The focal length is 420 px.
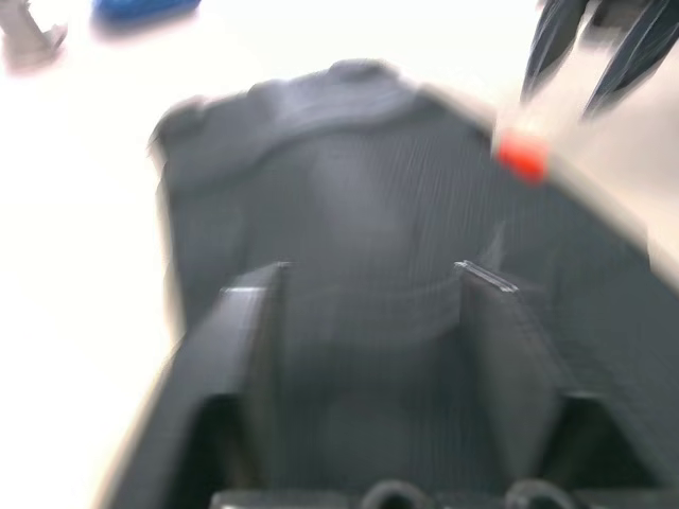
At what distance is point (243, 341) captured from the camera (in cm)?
6.7

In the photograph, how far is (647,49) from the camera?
163 millimetres

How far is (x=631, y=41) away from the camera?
0.541 ft

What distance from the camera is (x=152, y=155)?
246 mm

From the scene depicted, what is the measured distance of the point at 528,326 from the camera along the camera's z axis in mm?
69

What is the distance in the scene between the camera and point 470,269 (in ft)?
0.312

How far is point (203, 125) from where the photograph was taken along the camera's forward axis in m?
0.259
